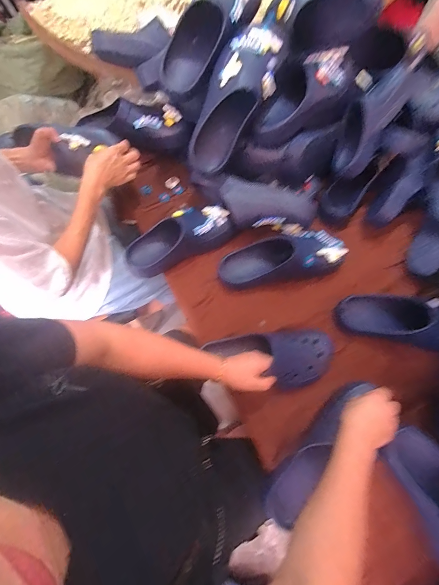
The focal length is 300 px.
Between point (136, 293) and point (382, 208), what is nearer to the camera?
point (382, 208)

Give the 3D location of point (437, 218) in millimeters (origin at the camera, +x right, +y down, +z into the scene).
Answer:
(506, -172, 687)

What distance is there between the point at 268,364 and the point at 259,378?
0.032 m

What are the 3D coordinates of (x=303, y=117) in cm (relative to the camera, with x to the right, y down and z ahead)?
(17.3, -36.4, 61.6)

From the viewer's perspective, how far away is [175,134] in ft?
2.474

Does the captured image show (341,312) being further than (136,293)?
No

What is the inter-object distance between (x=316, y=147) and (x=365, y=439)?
62.6cm

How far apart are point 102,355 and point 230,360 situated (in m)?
0.228

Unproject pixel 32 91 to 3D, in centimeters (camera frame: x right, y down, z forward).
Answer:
(-92.7, -100.1, 147.3)

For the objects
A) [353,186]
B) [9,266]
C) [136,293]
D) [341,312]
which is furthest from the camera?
[136,293]

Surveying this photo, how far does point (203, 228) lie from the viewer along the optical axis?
66.3 cm

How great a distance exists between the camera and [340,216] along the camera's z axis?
748mm

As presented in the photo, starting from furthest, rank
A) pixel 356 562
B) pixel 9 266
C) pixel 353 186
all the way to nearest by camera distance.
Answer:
pixel 353 186 → pixel 9 266 → pixel 356 562

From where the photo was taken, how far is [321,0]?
0.588m

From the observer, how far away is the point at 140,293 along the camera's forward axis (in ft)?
2.807

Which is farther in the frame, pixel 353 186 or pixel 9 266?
pixel 353 186

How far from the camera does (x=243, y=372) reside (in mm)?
531

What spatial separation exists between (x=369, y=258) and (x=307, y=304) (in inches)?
8.35

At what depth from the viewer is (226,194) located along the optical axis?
0.673 m

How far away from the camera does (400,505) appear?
1.887ft

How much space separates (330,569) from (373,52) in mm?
995

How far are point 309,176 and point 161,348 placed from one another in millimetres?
557

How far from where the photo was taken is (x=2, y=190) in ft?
1.827
